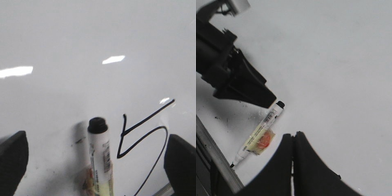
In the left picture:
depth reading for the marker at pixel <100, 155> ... 17 centimeters.
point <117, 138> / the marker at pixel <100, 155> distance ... 4 centimeters.
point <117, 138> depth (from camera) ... 21 centimeters.
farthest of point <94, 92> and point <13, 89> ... Point <94, 92>.
